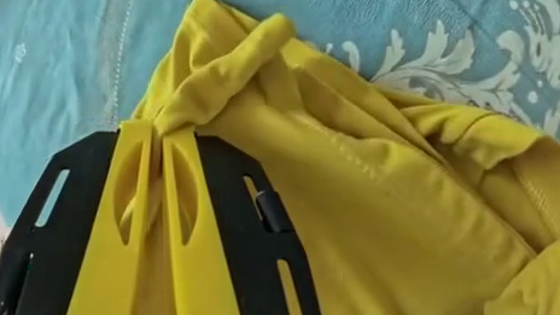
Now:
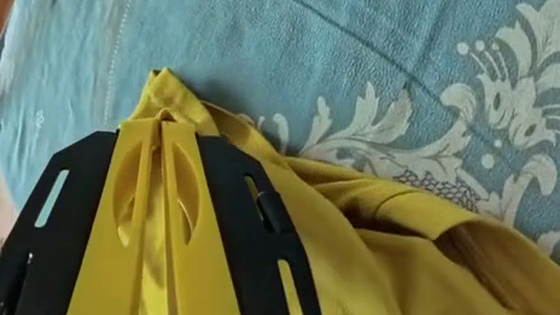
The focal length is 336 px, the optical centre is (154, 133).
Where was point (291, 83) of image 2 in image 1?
[363, 14]
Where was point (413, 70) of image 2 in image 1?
[475, 15]
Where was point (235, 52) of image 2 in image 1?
out of view
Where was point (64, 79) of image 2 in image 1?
[61, 6]
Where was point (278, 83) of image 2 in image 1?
[348, 13]
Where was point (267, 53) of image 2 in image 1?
out of view
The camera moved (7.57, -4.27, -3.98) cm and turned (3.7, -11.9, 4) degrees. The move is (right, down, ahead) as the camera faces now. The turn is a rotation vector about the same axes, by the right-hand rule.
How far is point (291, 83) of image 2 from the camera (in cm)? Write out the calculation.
In image 1: (363, 14)
Lens distortion: too large to triangulate
Depth ≈ 19.1 cm
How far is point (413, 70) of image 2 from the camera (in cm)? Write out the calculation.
In image 1: (475, 15)
Lens distortion: too large to triangulate
Depth ≈ 13.7 cm
